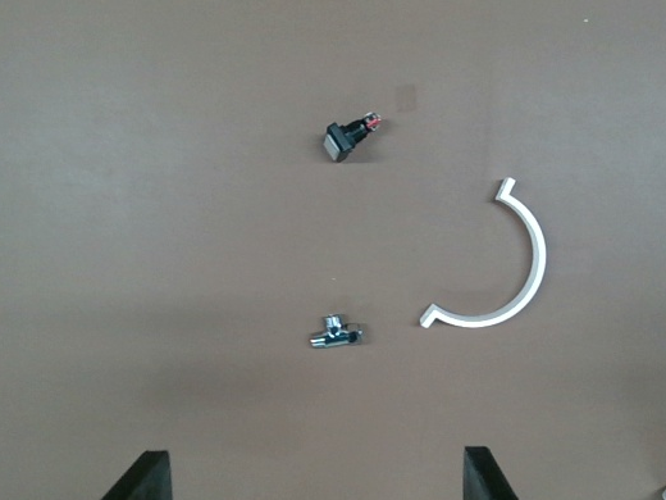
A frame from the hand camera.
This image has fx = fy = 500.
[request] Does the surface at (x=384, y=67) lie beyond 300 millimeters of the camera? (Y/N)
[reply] Y
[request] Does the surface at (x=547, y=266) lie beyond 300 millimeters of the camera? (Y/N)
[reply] Y
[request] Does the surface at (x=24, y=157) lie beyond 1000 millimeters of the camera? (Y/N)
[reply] N
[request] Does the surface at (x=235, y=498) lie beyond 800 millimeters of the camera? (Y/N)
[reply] N
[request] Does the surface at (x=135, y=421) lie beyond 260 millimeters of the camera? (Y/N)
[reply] Y
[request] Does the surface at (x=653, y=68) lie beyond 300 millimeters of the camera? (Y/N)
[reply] Y
